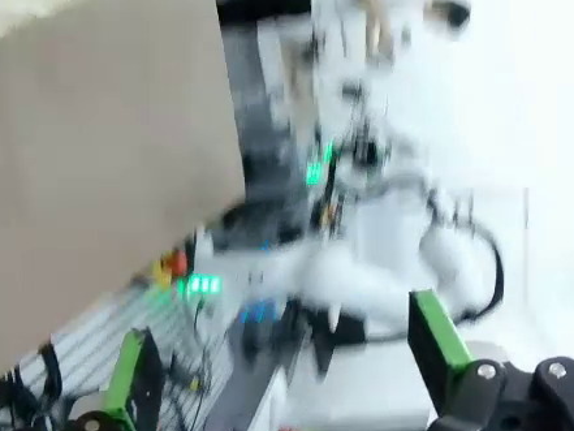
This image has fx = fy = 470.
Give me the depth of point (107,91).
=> 66.0 cm
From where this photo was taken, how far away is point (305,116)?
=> 289.7 cm
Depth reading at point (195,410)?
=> 109.4 cm
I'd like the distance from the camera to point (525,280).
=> 463.9 cm
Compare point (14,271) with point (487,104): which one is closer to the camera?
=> point (14,271)
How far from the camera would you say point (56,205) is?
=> 53.7 cm
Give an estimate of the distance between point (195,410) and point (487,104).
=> 414.5 cm
